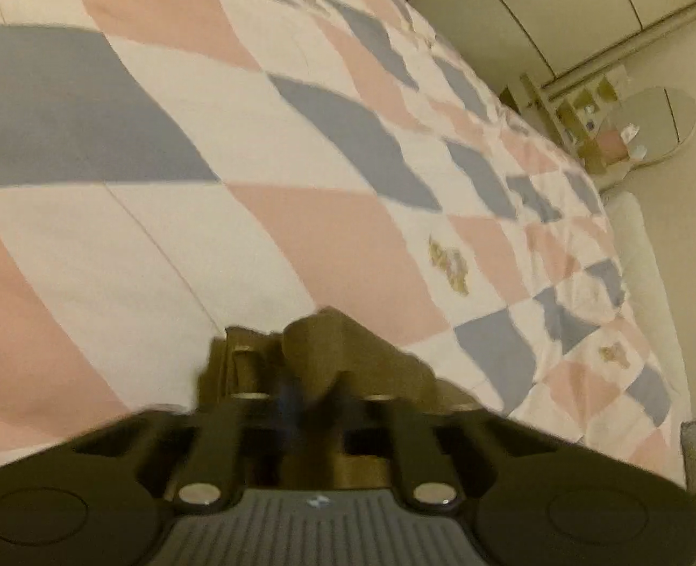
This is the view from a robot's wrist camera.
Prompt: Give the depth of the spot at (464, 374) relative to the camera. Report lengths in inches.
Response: 13.9 in

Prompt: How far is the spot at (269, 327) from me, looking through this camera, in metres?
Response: 0.215 m

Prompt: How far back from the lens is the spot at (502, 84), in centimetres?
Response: 173.5 cm

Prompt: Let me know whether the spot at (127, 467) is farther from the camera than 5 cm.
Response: Yes

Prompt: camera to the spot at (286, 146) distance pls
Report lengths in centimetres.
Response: 27.1 cm

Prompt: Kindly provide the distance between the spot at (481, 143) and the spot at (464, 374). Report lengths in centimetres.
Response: 45.2 cm

